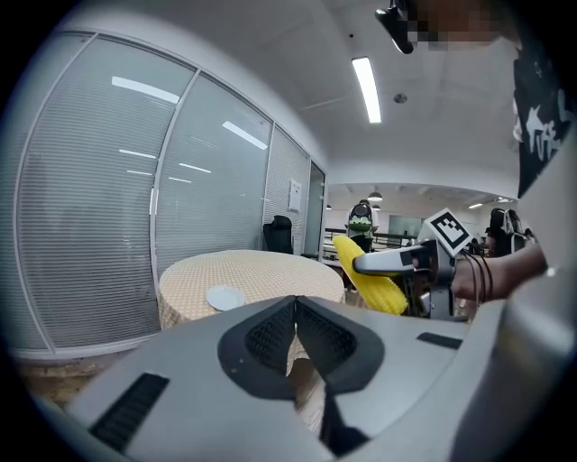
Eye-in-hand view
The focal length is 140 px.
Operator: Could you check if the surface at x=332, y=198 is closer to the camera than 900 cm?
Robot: Yes.
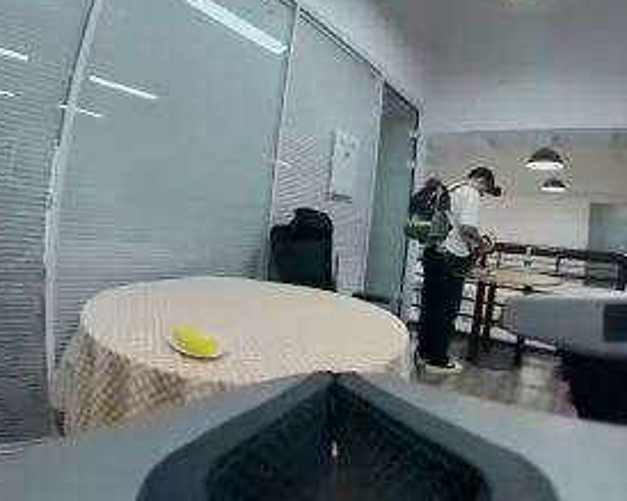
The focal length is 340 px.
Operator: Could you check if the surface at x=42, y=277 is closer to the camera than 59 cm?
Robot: No.
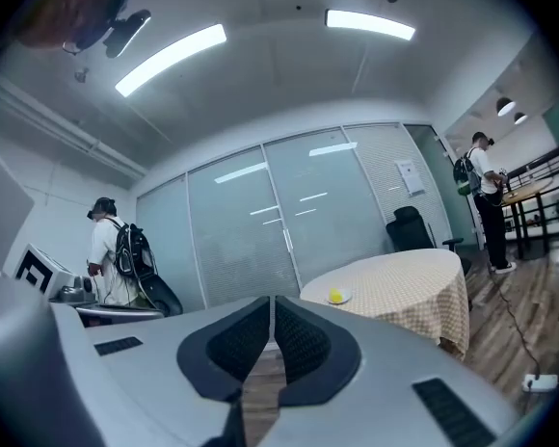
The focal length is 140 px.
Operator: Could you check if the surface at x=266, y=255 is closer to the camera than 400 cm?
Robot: Yes.
